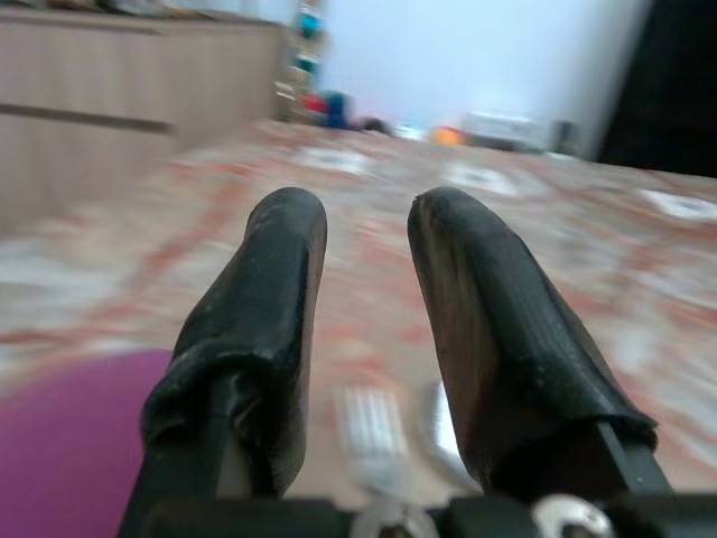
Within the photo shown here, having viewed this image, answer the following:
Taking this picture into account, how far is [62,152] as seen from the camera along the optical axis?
931 mm

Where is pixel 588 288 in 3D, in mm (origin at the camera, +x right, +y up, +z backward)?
(202, -22, -391)

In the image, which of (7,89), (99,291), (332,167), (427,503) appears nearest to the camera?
(427,503)

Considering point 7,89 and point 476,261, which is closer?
point 476,261

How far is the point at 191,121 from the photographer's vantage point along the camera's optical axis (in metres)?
0.889

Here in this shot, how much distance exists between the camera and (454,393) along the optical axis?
0.266 ft

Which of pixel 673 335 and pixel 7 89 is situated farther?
pixel 7 89

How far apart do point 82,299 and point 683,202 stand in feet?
2.624

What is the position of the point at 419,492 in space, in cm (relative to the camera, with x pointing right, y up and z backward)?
(2.8, -10.4, -20.3)

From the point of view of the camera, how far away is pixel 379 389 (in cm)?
25.7

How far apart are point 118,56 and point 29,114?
0.254m

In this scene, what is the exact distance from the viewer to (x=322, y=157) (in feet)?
2.374

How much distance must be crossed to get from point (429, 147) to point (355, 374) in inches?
25.83

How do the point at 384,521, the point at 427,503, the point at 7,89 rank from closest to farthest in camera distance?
1. the point at 384,521
2. the point at 427,503
3. the point at 7,89

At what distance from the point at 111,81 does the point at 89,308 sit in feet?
2.298

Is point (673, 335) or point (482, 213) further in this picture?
point (673, 335)

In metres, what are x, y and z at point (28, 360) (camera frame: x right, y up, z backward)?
(-0.190, -0.056, -0.260)

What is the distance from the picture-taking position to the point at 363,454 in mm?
216

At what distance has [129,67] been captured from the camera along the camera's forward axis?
819mm

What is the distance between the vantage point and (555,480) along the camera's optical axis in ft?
0.233

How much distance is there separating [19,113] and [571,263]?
1.052 metres

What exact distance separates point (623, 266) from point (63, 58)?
0.979 meters

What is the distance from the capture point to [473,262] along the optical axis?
0.069 meters
